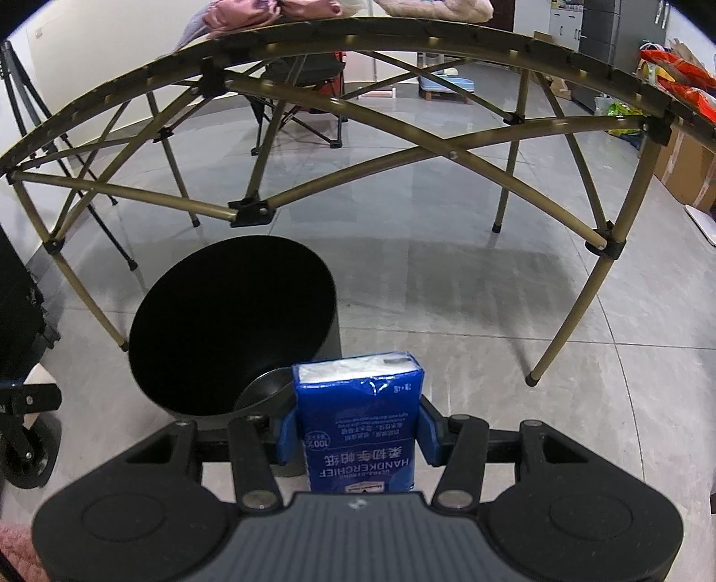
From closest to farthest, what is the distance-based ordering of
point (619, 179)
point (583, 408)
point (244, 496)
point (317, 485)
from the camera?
point (244, 496), point (317, 485), point (583, 408), point (619, 179)

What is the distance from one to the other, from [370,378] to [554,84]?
11.093ft

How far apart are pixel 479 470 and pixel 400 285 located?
0.626 metres

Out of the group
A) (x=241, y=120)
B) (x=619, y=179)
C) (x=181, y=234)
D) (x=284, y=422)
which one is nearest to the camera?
(x=284, y=422)

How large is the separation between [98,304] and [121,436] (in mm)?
427

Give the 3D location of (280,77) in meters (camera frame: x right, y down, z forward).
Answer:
(-0.300, -0.929, 0.977)

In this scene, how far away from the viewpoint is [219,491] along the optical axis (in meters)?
0.442

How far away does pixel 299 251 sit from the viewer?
349 millimetres

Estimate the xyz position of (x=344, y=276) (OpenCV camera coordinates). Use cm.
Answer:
(-3.3, -10.1, 70.1)

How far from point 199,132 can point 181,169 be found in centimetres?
48.3

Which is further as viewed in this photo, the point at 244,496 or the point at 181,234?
the point at 181,234

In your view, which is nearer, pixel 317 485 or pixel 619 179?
pixel 317 485

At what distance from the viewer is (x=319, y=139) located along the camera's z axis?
3.831 feet

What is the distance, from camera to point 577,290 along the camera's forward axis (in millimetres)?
659

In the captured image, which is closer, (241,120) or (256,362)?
(256,362)

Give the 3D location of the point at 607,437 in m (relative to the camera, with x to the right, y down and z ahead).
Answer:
(0.447, 0.205, 0.452)

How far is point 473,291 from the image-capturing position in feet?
2.181

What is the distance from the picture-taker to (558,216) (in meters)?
0.268

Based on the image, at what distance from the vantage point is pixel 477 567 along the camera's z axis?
3.8 centimetres

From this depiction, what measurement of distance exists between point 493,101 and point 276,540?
7.272ft

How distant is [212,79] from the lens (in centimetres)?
20.0

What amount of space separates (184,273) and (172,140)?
1.646m

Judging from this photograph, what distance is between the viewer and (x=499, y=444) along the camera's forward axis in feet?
0.290
